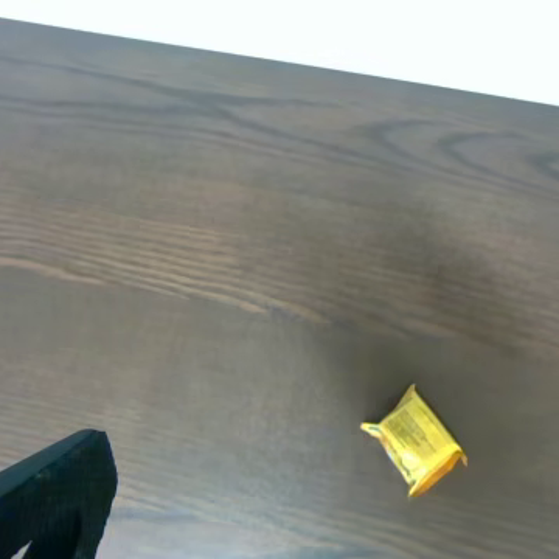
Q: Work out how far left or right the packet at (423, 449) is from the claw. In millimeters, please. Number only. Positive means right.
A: 64
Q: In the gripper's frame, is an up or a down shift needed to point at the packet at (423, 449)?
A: down
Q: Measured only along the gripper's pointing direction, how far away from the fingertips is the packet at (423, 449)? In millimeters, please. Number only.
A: 228
